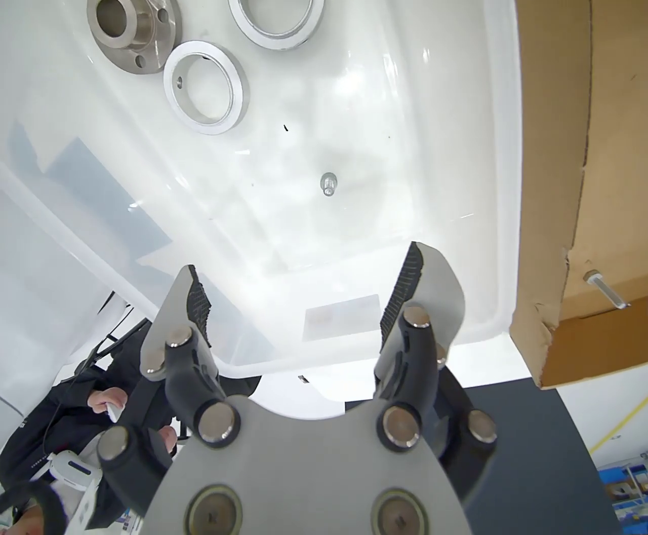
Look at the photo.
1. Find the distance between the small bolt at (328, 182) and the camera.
approx. 181 millimeters
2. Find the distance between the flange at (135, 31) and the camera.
approx. 119 millimeters
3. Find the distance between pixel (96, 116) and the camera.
approx. 166 millimeters
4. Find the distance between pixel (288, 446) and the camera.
approx. 54 millimeters
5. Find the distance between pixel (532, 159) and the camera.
approx. 134 millimeters
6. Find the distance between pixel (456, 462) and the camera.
approx. 61 millimeters
